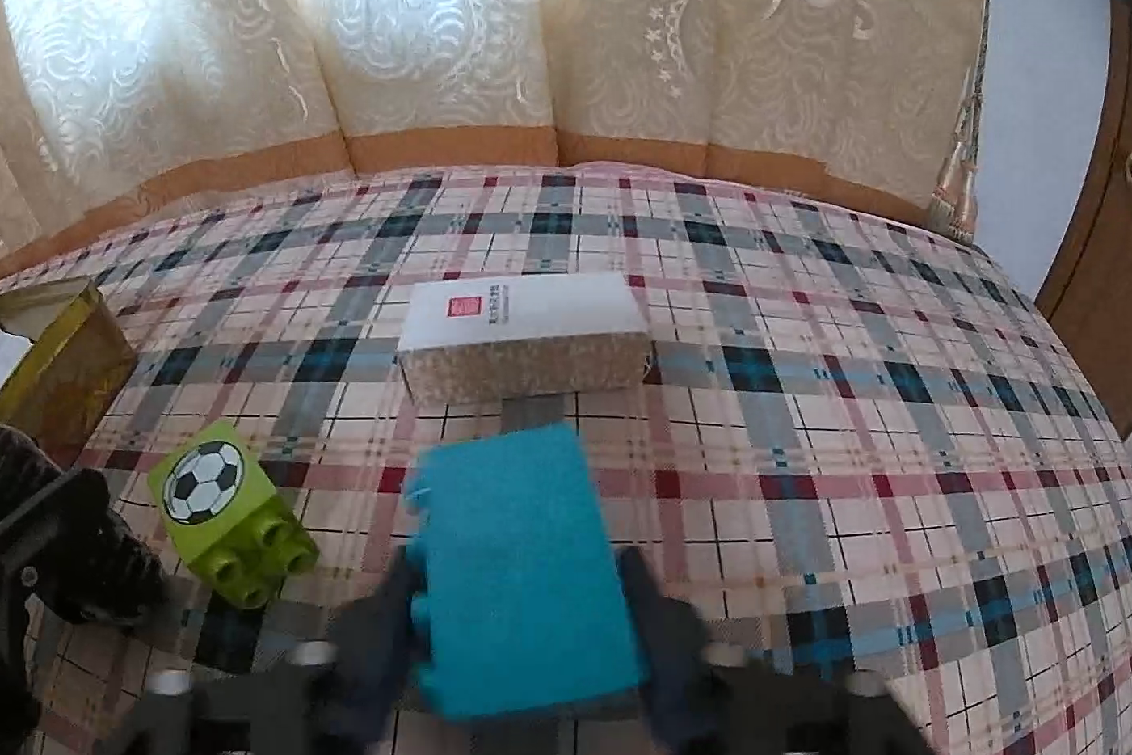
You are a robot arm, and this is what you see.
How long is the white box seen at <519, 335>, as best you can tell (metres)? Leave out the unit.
0.077
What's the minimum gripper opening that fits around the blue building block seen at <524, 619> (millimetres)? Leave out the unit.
38
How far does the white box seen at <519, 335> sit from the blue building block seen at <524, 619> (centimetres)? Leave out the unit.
8.9
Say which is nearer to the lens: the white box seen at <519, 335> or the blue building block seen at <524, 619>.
blue building block
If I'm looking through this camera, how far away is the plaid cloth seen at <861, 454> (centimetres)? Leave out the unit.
14.9
